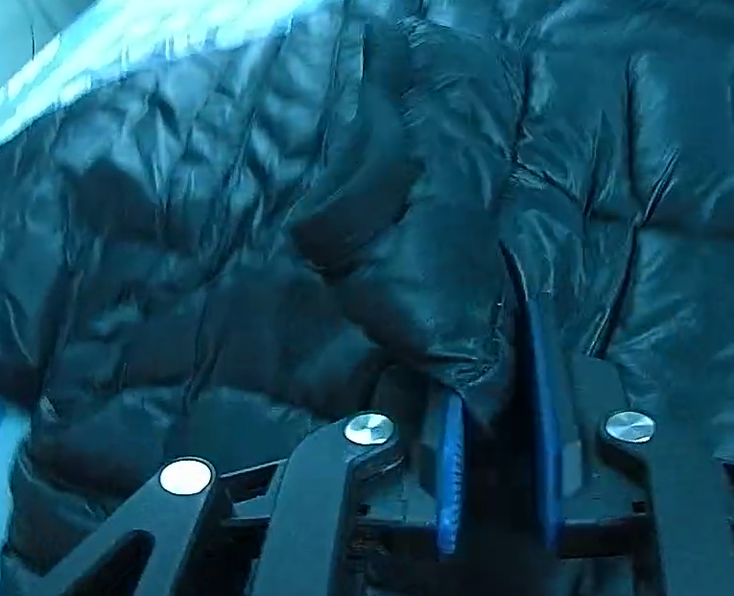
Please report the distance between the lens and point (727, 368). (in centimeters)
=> 11.1 cm
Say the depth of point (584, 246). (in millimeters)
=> 140 mm
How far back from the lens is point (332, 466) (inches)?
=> 3.1 in
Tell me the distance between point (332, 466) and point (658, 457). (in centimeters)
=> 4.3 cm
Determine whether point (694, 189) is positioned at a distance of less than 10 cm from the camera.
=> No
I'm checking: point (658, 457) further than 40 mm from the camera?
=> Yes
